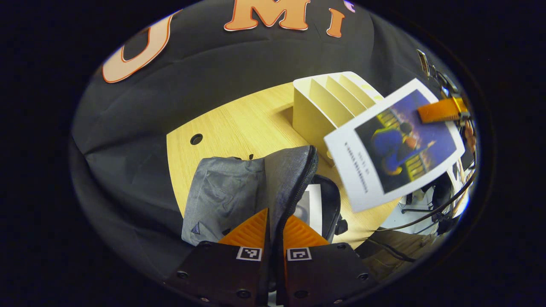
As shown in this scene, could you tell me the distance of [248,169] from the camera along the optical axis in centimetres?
36.5

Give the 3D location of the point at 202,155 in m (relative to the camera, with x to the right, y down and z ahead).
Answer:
(-0.239, -0.002, 0.432)

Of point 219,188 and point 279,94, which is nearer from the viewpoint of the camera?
point 219,188

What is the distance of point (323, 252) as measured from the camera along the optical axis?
57mm

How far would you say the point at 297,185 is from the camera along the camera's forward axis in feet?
0.41

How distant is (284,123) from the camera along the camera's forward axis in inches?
19.14

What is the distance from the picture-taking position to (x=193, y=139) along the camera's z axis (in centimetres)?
47.0

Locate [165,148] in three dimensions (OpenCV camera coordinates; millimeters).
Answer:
(-501, -44, 503)

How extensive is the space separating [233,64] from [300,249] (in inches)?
21.97

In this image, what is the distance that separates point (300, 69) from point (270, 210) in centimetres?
71.4

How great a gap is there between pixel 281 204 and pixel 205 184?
0.30m

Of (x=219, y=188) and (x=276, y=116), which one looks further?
(x=276, y=116)

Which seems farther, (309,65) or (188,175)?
(309,65)

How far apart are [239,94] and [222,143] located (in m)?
0.27

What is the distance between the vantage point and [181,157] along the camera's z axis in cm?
43.3

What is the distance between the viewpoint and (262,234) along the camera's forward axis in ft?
0.29

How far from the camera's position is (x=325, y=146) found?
1.206ft

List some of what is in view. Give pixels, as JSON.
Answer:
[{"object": "white book", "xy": [310, 204]}]
